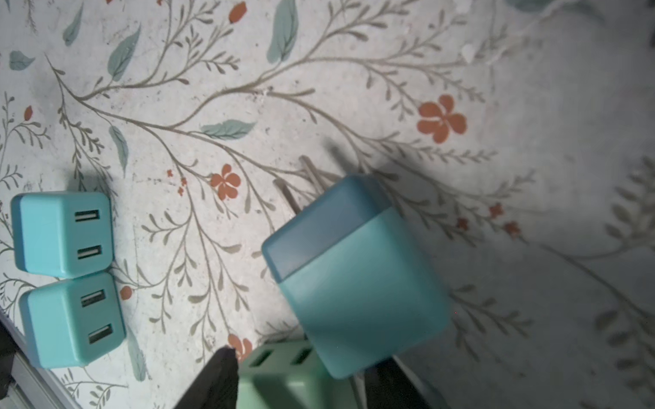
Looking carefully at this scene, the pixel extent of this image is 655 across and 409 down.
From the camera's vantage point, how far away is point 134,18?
0.447 ft

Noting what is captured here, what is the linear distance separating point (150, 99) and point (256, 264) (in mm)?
94

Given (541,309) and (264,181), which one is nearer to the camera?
(541,309)

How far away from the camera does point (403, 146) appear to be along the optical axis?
100 mm

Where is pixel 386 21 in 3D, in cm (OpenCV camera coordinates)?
(2.0, -5.8, 9.9)

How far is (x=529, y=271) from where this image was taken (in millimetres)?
92

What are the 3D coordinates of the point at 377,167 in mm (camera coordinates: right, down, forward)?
(17, -12, 104)

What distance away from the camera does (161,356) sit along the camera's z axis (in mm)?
149

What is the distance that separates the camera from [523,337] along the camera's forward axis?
9.4 centimetres

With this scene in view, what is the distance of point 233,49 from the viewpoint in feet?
0.390

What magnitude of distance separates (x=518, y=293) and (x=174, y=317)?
0.148 meters

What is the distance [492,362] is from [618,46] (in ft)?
0.296

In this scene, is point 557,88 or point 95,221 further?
point 95,221

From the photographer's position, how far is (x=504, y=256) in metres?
0.094

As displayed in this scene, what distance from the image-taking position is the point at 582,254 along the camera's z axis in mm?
87

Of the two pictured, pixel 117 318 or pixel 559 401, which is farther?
pixel 117 318

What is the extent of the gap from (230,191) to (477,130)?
0.097m
